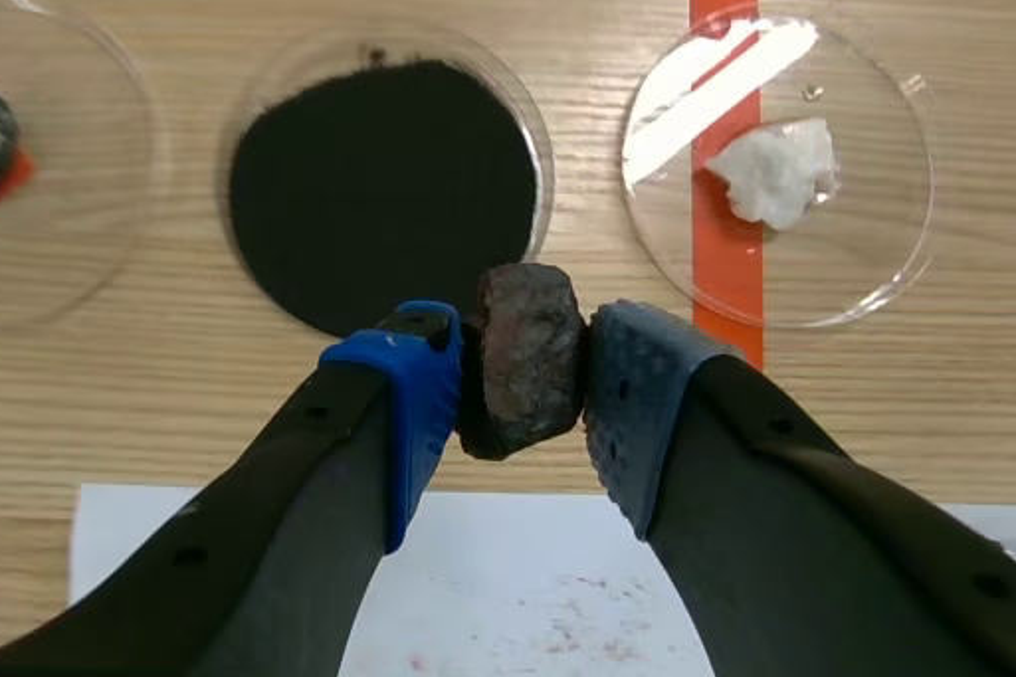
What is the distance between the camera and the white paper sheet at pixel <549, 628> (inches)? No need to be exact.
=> ~8 in.
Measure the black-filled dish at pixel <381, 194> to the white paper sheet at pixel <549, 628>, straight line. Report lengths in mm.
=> ~122 mm.
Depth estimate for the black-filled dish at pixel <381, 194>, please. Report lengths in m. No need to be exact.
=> ~0.21 m.
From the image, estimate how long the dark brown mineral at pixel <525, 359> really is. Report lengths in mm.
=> ~32 mm.
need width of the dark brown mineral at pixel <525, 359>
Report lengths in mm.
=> ~20 mm.
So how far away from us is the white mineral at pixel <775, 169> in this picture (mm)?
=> ~204 mm.
